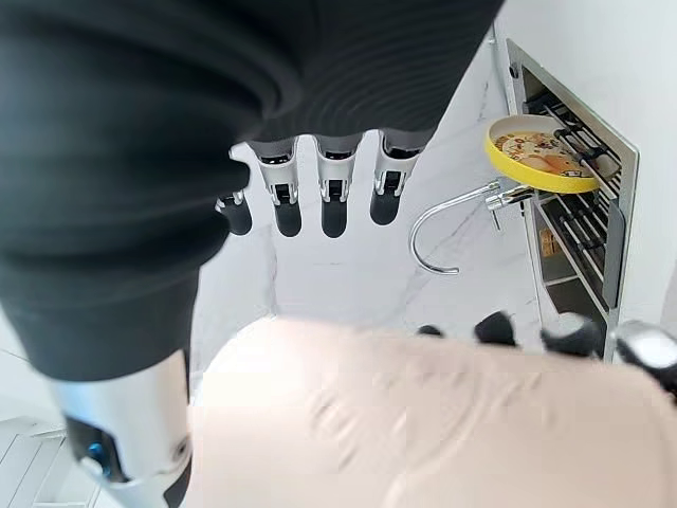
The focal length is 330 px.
Say the depth of the point at (222,388). Reply in plain English.
That's 13.4 cm.
Estimate the distance between the camera and the point at (324,398). Reply in plain English.
I'd estimate 12.3 cm.
For this image, determine the depth of the point at (529,468). Reply in plain English.
10.1 cm or so.
how far away is the point at (663,414) from the camera in this shot
Reply in plain English.
I'd estimate 10.3 cm.
